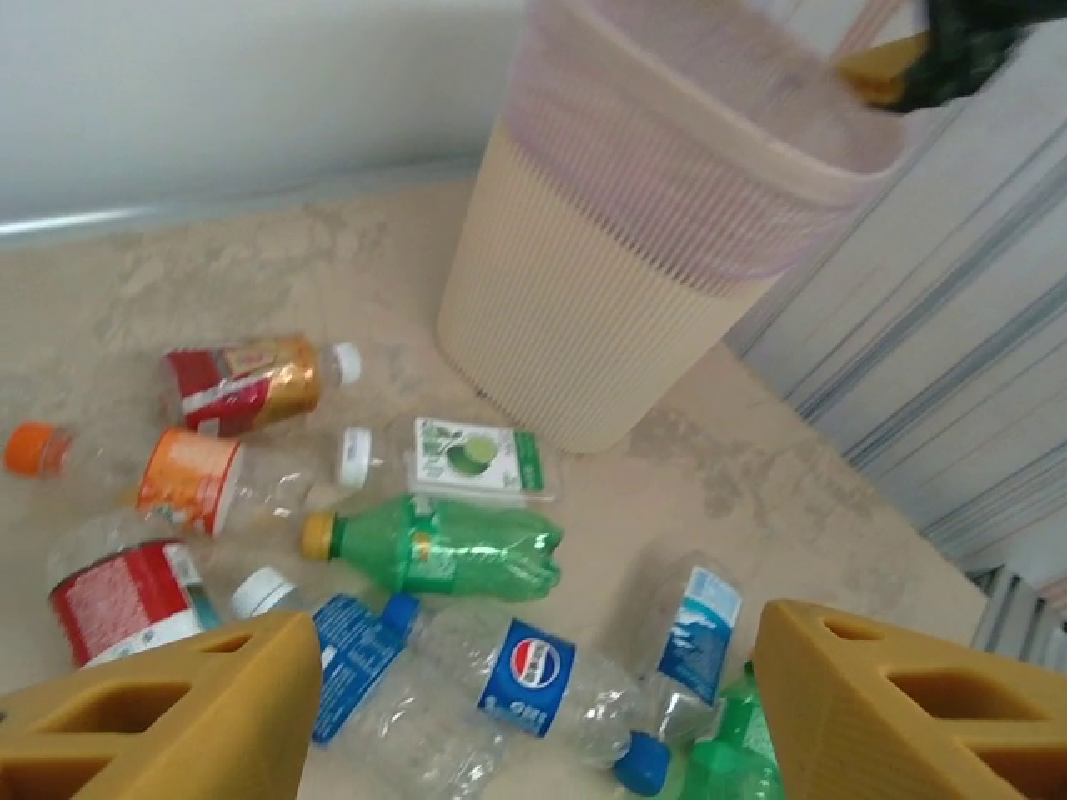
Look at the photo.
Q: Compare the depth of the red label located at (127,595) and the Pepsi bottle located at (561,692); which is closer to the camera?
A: red label
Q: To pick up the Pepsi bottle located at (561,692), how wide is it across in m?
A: 0.052
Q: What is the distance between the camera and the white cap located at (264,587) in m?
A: 0.348
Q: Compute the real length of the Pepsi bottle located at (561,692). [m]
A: 0.187
